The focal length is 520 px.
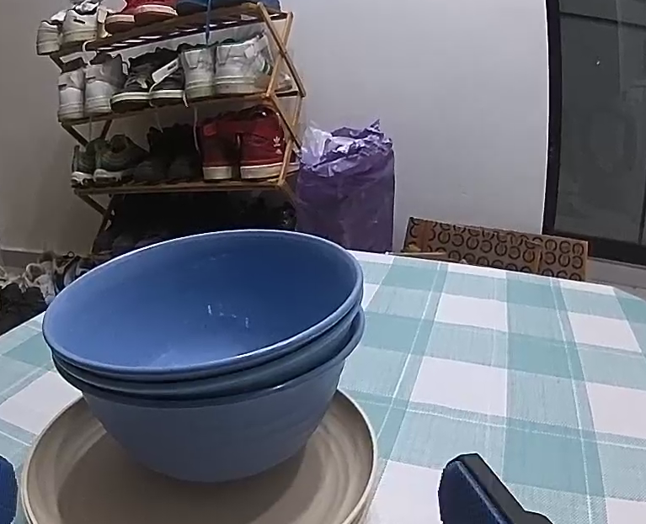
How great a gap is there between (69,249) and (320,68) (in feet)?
4.050

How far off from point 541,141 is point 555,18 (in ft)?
2.623

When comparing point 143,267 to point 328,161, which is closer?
point 143,267

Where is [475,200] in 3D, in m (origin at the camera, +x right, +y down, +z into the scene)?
(0.408, -0.166, 1.330)

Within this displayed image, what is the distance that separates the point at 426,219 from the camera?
1.386m

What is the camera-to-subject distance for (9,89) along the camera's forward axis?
1733 millimetres

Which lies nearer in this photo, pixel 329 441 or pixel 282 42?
pixel 329 441

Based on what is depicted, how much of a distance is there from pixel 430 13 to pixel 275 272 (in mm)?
1134

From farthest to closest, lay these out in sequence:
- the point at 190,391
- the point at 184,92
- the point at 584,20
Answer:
the point at 584,20 > the point at 184,92 > the point at 190,391

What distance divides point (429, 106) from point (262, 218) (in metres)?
0.541

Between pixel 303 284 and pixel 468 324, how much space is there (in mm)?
257

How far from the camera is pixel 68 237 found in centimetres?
187.1

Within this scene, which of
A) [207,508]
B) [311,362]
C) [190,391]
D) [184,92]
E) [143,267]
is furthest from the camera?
[184,92]

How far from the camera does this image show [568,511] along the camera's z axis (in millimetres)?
263

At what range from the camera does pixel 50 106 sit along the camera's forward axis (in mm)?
1692

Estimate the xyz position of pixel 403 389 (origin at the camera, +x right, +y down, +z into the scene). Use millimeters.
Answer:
(65, 98, 396)

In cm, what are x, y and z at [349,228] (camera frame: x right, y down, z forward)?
(5.9, -7.5, 114.8)

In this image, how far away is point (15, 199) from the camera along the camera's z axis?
75.44 inches

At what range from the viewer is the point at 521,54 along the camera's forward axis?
116.6 cm

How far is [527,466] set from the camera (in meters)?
0.305

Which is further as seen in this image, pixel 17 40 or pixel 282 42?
pixel 17 40

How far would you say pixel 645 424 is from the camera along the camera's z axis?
1.110ft
